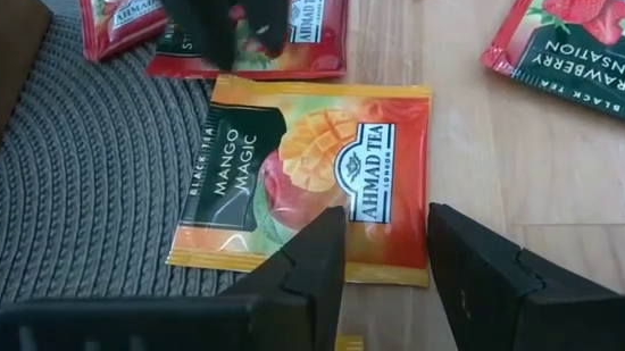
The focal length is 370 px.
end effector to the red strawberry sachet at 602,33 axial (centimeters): 3.3
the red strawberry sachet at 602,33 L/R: right
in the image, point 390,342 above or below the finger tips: below
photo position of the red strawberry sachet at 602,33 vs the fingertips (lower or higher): higher
